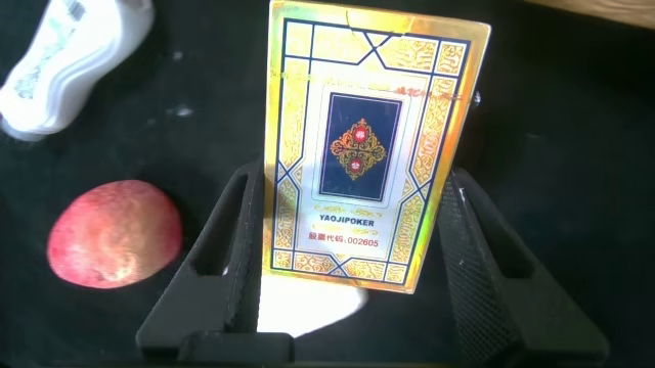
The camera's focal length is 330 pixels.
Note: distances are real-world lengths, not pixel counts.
Question: What's the distance between the point at <550, 118> and the point at <505, 330>? Answer in a sentence.
Answer: The vector from the point at <550, 118> to the point at <505, 330> has a length of 12.2 cm.

Question: The point at <638, 303> closer than the point at <290, 94>?
Answer: No.

Question: Determine whether the point at <550, 118> is positioned at a distance of less than 7 cm from the camera.
Answer: No.

Question: Give me the depth of the point at <313, 165>. Answer in a sentence.
Answer: From the viewpoint of this photo, the point at <313, 165> is 11.9 cm away.

Question: Which is at a greater distance from the camera, the point at <64, 305> or the point at <505, 330>? Answer in a sentence.
Answer: Of the point at <64, 305> and the point at <505, 330>, the more distant from the viewpoint is the point at <64, 305>.

Question: Estimate how far the point at <313, 165> lies from the point at <226, 330> in the physical scene. Answer in a sentence.
Answer: The actual distance between the point at <226, 330> and the point at <313, 165> is close to 6.4 cm.

Question: Determine the distance from the point at <64, 305> to the point at <638, 303>. Answer in a sentence.
Answer: In the real scene, the point at <64, 305> and the point at <638, 303> are separated by 43.8 cm, point to point.

Question: In this picture, how far from the camera is the point at <226, 330>? Answer in a sentence.
Answer: From the lens, the point at <226, 330> is about 7.0 cm away.

